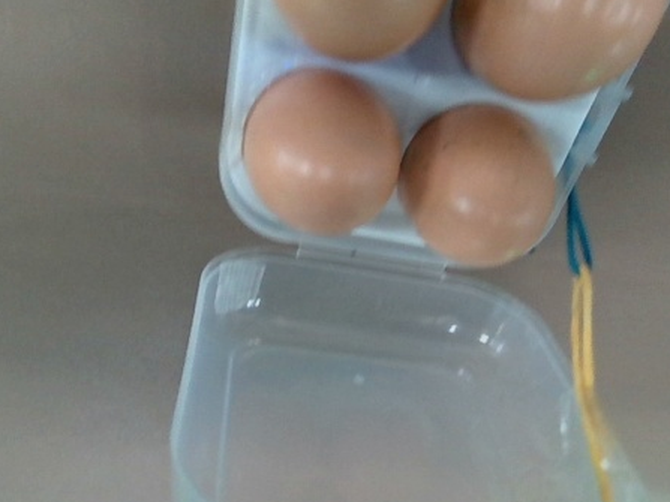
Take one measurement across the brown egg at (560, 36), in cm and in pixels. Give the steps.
True size ~ 4.6 cm
Endpoints: (456, 36), (652, 36)
Size in the image = 652 - 456 = 196 px
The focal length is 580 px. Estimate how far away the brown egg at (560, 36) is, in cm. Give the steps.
Depth = focal length * true size / size in the image = 580 * 4.6 / 196 = 13.6 cm
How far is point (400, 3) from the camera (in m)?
0.131
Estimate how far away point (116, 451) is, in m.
0.297
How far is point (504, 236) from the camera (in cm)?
16.6
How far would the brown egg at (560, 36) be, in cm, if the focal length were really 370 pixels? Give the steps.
Depth = focal length * true size / size in the image = 370 * 4.6 / 196 = 8.7 cm
